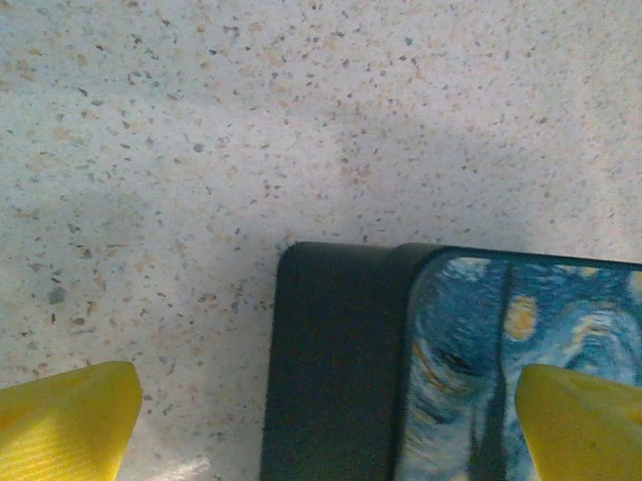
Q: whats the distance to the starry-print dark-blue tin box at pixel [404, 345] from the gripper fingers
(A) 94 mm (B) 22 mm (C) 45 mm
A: (B) 22 mm
